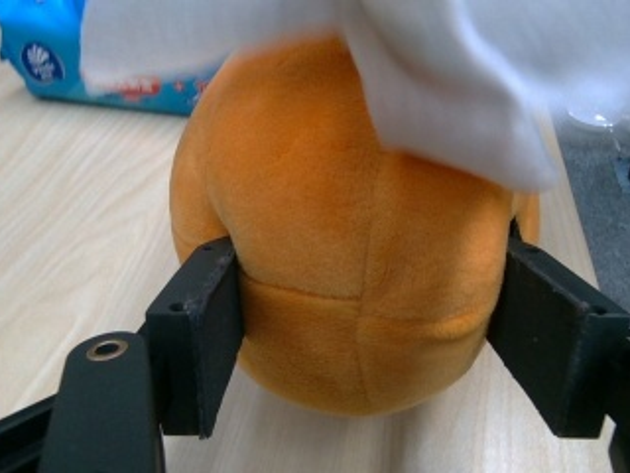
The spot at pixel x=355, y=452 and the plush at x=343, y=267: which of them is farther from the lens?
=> the spot at pixel x=355, y=452
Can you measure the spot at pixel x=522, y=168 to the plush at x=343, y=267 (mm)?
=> approx. 35 millimeters
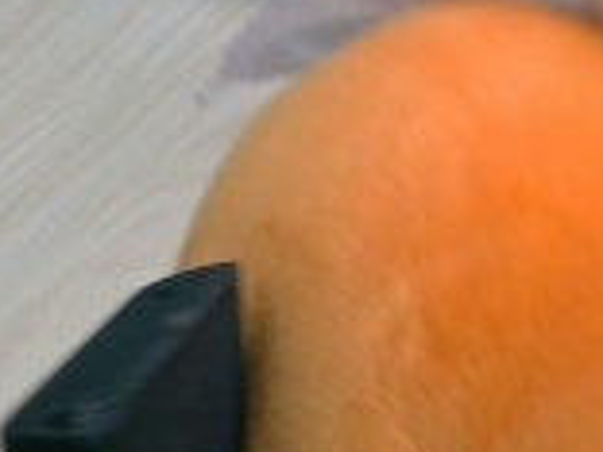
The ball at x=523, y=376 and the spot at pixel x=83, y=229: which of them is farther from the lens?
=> the spot at pixel x=83, y=229
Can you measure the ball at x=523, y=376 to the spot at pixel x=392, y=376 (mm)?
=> approx. 14 millimeters
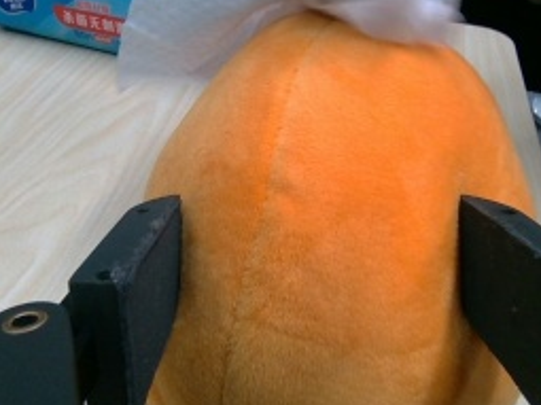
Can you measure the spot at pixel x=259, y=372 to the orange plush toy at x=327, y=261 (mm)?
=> approx. 22 millimeters
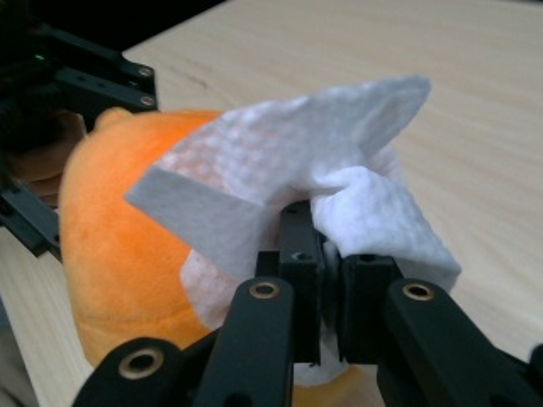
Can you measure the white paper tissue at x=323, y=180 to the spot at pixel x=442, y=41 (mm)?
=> approx. 394 millimeters
